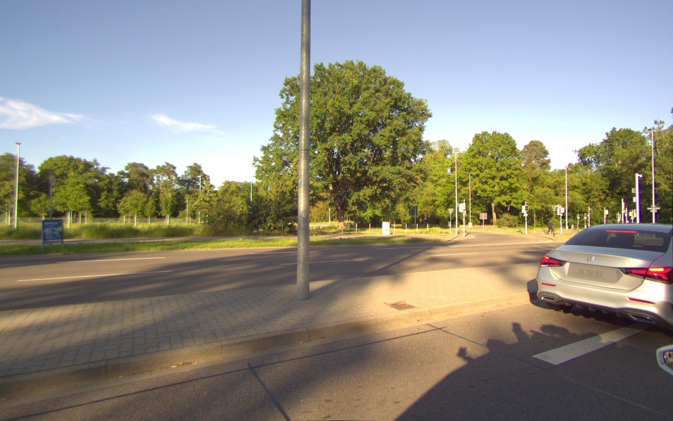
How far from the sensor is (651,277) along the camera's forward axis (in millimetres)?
3977

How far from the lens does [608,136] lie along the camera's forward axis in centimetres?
7598

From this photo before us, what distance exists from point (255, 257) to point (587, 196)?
81.7 metres

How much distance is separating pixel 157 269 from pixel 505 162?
77974 millimetres

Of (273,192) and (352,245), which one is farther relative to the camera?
(273,192)

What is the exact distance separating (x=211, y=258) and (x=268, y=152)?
35415 millimetres

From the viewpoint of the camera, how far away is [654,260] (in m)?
4.06

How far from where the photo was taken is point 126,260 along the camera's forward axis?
10.1 metres

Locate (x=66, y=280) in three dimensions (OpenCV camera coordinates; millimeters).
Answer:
(-5587, 1330, 7064)

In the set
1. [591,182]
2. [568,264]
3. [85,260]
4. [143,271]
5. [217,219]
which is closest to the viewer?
[568,264]

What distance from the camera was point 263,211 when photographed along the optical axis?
85.8 ft

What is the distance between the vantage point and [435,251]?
46.5ft

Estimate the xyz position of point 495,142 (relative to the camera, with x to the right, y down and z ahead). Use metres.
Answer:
(34.12, -14.78, 75.25)

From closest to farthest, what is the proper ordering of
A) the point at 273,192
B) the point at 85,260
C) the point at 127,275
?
the point at 127,275 < the point at 85,260 < the point at 273,192

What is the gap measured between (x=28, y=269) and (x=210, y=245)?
770cm

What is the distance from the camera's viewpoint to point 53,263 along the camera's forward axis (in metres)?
9.58

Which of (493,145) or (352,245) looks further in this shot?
(493,145)

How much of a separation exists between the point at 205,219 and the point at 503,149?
68.0 meters

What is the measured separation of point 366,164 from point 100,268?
3327 cm

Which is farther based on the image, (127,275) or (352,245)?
(352,245)

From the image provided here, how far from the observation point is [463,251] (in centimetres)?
1402

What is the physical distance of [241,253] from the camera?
12.3 meters

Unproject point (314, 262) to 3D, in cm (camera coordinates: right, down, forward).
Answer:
(-75, 143, 1029)
